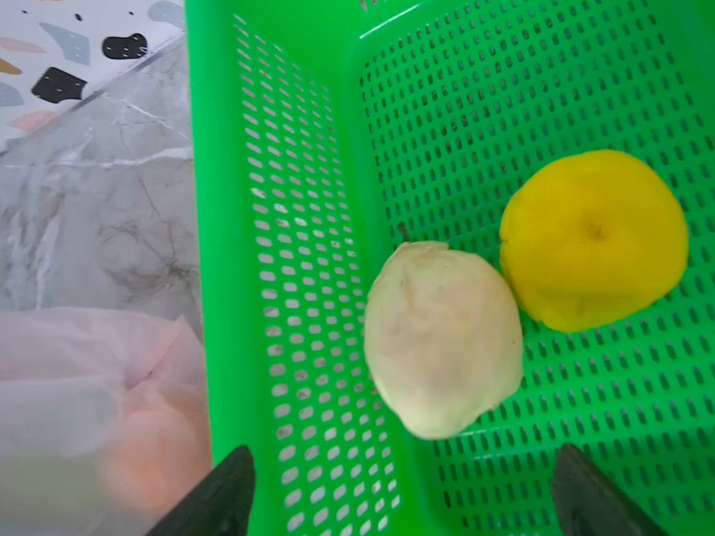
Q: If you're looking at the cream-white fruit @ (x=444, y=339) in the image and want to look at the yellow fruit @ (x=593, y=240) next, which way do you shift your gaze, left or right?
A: right
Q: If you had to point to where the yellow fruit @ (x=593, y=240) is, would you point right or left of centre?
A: right
